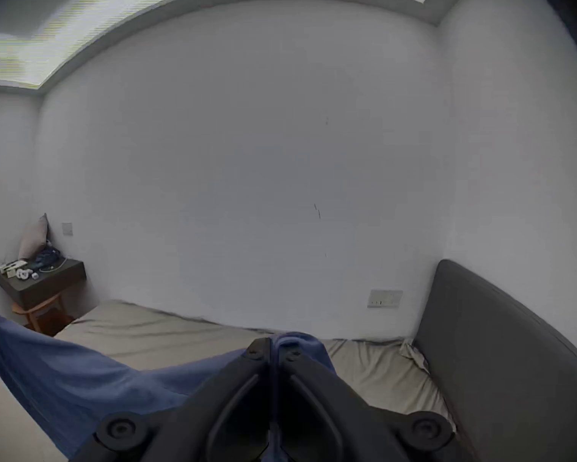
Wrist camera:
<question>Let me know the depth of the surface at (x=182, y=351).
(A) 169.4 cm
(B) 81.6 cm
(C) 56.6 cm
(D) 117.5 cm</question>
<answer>B</answer>
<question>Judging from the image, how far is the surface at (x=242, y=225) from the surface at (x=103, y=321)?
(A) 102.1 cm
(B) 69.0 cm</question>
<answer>A</answer>
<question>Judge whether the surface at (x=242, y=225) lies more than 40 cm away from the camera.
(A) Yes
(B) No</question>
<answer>A</answer>
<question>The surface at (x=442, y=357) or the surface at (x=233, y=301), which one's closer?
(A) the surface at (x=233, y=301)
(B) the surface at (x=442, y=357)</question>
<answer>B</answer>
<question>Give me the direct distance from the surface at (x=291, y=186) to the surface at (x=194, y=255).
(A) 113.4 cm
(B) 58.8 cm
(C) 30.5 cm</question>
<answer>B</answer>
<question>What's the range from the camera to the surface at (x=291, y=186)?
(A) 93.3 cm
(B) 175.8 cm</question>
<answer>A</answer>
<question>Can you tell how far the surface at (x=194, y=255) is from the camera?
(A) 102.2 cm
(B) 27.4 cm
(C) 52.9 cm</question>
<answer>A</answer>
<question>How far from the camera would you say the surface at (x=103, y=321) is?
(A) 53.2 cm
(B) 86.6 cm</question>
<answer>B</answer>
